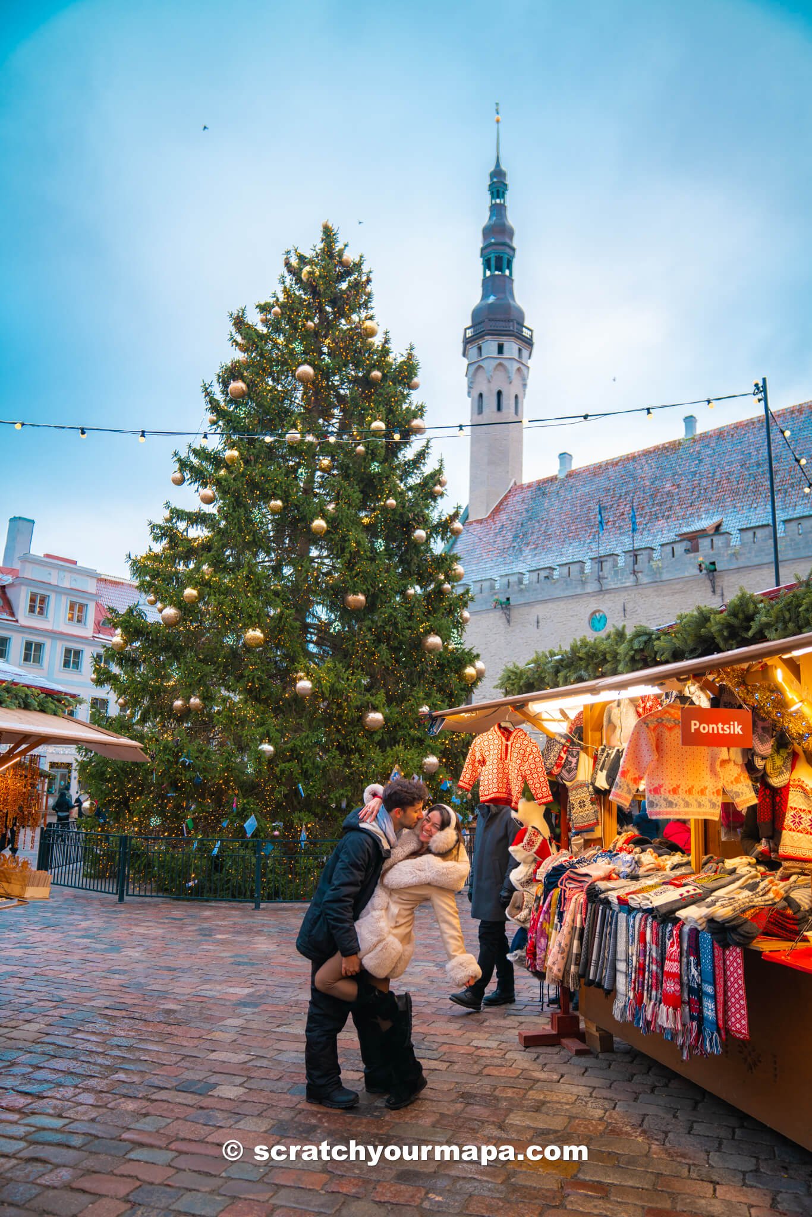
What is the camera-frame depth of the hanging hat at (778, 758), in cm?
523.4
